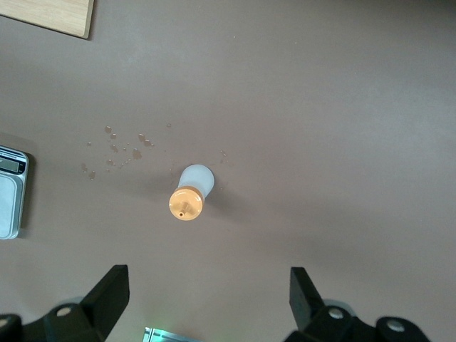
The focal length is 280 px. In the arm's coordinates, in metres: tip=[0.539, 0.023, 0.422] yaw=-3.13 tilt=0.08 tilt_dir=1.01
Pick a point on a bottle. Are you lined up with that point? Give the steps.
Bottle: pixel (191, 191)
Spot straight below the gripper: (231, 164)
Error right in the picture ≈ -0.058 m
Error up in the picture ≈ -0.018 m
Picture right, in the arm's axes = (cos(yaw), sin(yaw)) = (cos(-3.13), sin(-3.13)) = (-1.000, -0.012)
Picture up, in the arm's axes = (-sin(yaw), cos(yaw)) = (0.012, -1.000)
Move = error right × picture right + error up × picture up = -0.058 × (-1.000, -0.012) + (-0.018) × (0.012, -1.000) = (0.058, 0.019) m
Target = tip + move = (0.539, 0.023) + (0.058, 0.019) = (0.597, 0.042) m
Distance to move = √(0.058² + 0.019²) = 0.061 m
Lined up (within 0.02 m)? 0.061 ≥ 0.02, so no
